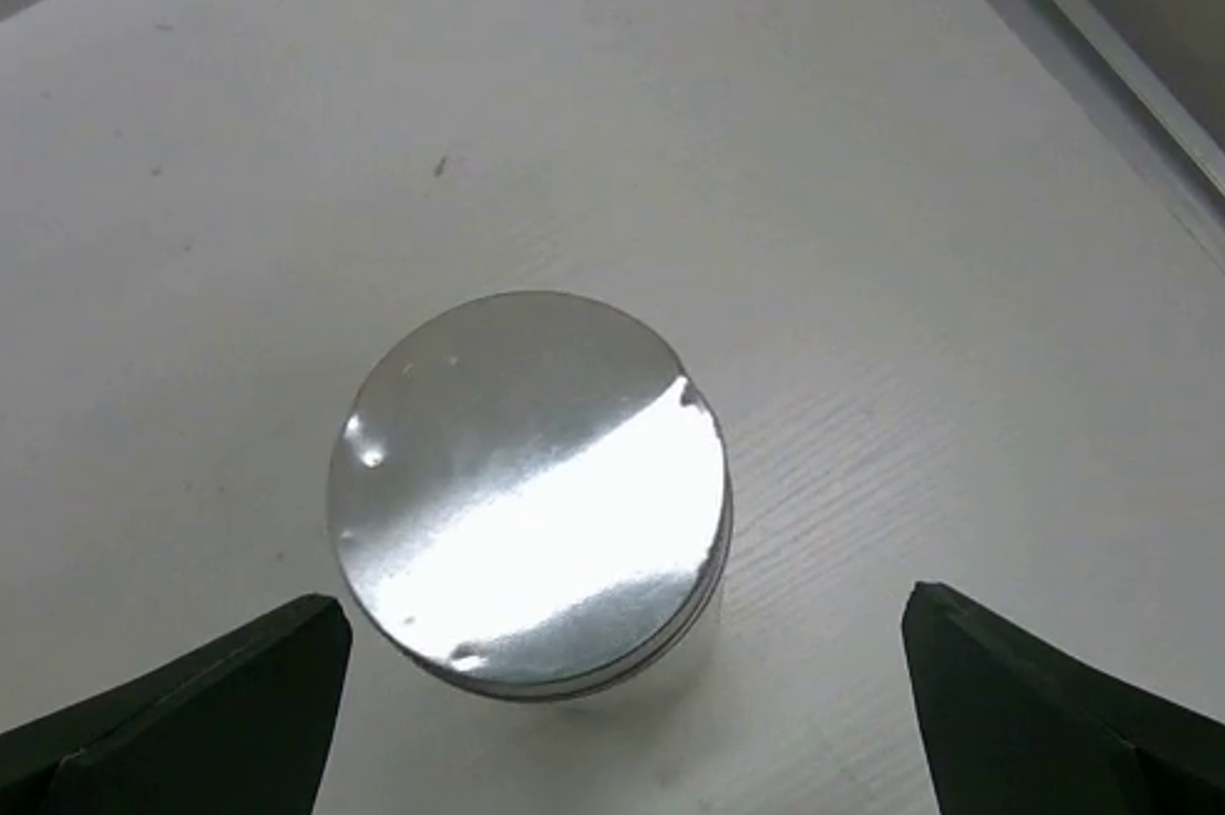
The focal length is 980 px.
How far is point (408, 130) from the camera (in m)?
0.324
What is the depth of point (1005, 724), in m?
0.106
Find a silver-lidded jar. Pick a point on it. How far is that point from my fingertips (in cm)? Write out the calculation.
Where the fingertips would meet: at (622, 613), depth ≈ 14.9 cm
Silver-lidded jar: at (530, 490), depth ≈ 13.6 cm
Forward = object depth − fingertip depth = 13.6 − 14.9 = -1.3 cm
Right of the fingertips ≈ -1.2 cm
Down from the fingertips ≈ -1.9 cm
Distance = √(forward² + right² + down²) = √((-1.3)² + (-1.2)² + (-1.9)²) = 2.6 cm
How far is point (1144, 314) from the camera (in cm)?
30.0
